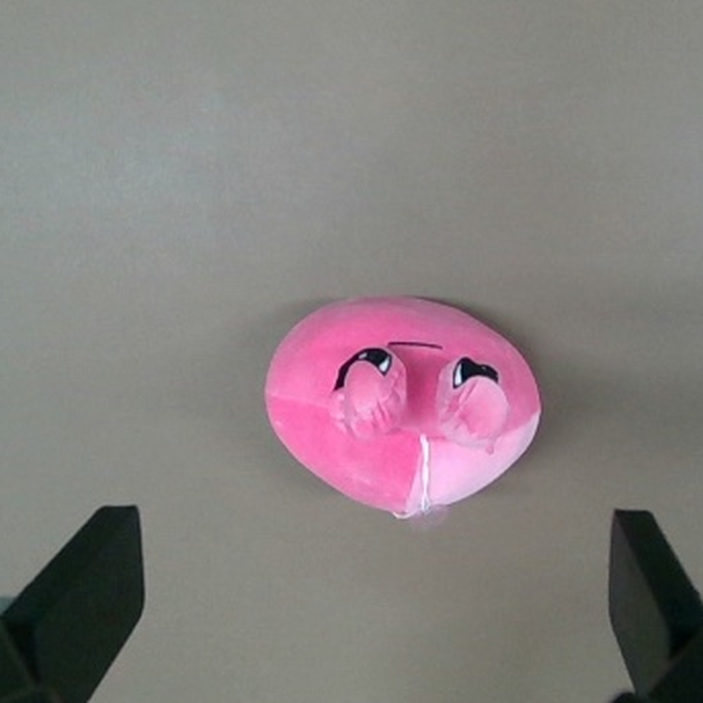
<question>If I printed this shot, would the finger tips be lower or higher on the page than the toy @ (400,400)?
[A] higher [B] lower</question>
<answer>[B]</answer>
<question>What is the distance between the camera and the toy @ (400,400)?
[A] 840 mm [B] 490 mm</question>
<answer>[B]</answer>
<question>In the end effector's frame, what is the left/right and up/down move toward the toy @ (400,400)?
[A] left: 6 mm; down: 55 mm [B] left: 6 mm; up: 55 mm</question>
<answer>[A]</answer>
